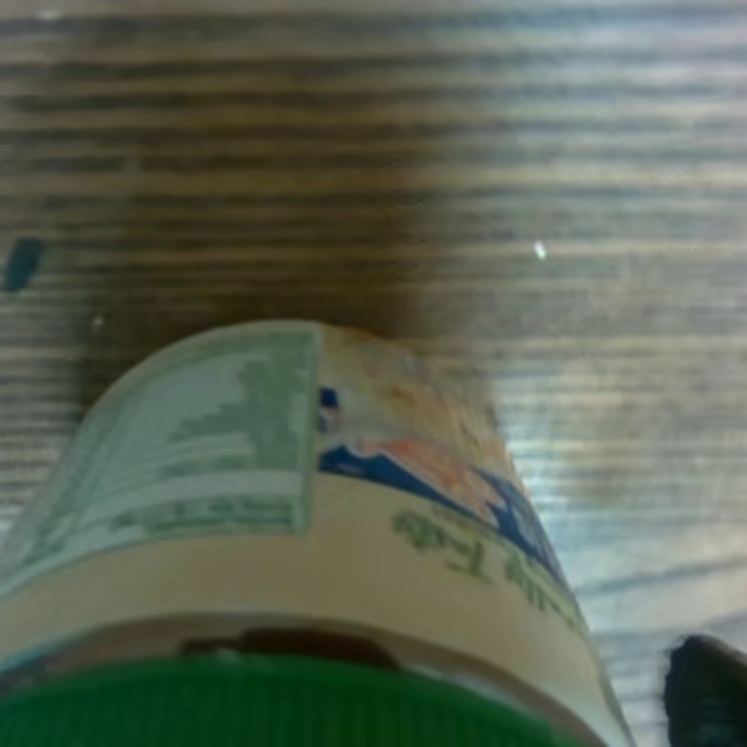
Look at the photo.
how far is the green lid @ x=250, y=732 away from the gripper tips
2.1 in
